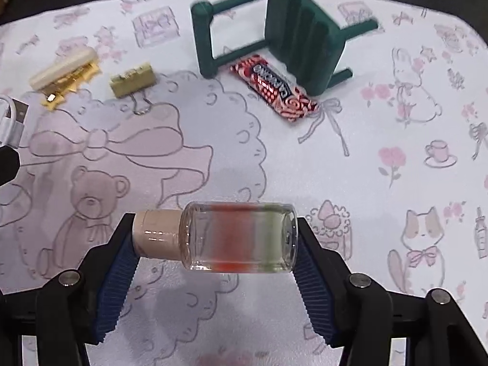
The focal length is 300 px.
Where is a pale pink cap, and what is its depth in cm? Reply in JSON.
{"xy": [156, 228], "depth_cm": 9.9}
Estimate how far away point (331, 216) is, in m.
0.17
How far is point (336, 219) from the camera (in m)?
0.17
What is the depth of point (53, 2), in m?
0.27
